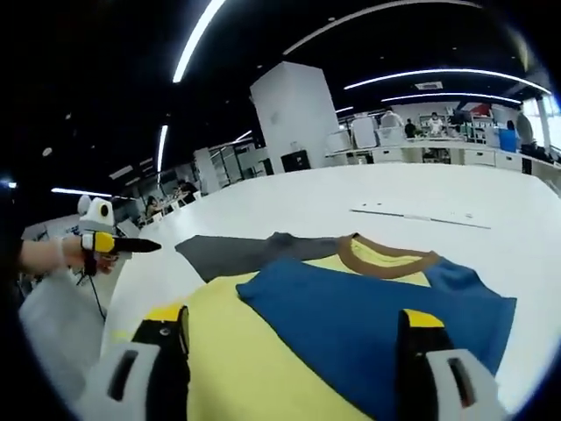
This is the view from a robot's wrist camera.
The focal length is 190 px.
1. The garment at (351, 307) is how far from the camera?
0.154 m
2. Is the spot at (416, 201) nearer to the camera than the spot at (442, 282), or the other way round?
the spot at (442, 282)
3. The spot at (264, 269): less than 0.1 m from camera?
no
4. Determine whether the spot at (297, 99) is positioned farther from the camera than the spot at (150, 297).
yes
